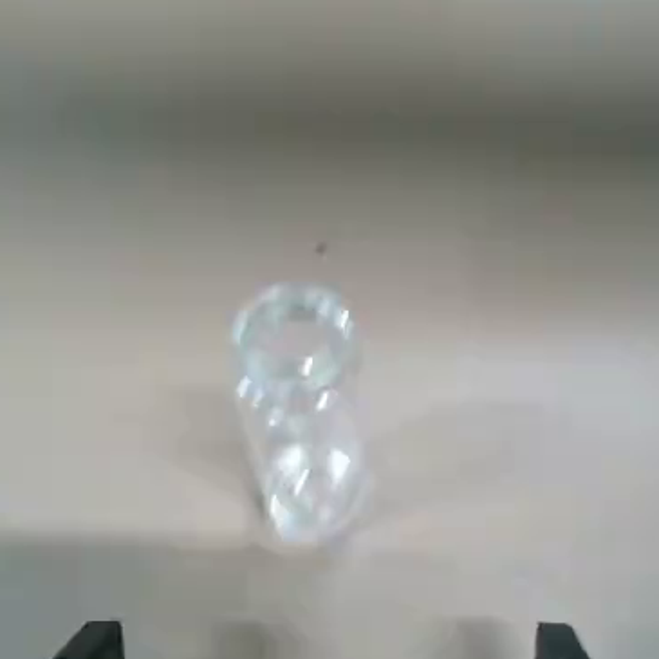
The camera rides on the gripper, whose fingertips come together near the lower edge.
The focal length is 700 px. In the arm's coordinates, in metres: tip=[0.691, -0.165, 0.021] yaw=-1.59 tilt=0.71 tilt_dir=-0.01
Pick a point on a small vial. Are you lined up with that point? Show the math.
Small vial: at (295, 342)
Spot straight below the gripper: (341, 654)
Error right in the picture: about -0.013 m
Error up in the picture: about 0.078 m
Picture right, in the arm's axes = (cos(yaw), sin(yaw)) = (cos(-1.59), sin(-1.59)) = (-0.019, -1.000)
Picture up, in the arm's axes = (-sin(yaw), cos(yaw)) = (1.000, -0.019)
Move = error right * picture right + error up * picture up = -0.013 * (-0.019, -1.000) + 0.078 * (1.000, -0.019) = (0.078, 0.012) m
Goal = tip + move = (0.691, -0.165) + (0.078, 0.012) = (0.769, -0.153) m
Distance to move = sqrt(0.078^2 + 0.012^2) = 0.079 m
Lined up (within 0.02 m)? 0.079 >= 0.02, so no
